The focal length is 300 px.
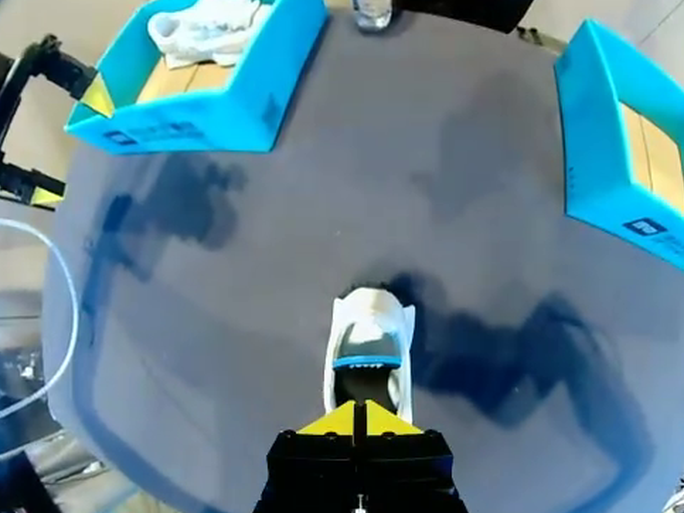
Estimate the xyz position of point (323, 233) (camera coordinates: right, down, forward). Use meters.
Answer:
(-0.022, -0.028, 0.360)

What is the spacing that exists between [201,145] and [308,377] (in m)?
0.353

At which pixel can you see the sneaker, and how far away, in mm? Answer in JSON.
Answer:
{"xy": [370, 343], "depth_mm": 243}

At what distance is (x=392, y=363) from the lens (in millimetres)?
231

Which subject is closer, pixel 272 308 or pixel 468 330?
pixel 468 330

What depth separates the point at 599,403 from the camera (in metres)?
0.278

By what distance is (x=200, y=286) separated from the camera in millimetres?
375

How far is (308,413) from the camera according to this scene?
1.102ft

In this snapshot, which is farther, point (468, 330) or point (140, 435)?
point (140, 435)

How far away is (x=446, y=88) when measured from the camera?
364 millimetres

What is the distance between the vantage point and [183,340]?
0.371 m

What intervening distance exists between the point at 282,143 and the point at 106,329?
1.421 feet

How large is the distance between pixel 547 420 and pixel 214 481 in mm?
511

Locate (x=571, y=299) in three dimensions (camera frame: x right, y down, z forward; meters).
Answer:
(0.304, 0.048, 0.308)

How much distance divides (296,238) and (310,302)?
80 millimetres

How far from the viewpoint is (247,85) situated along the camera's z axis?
0.890 ft

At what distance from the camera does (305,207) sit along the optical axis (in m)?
0.367
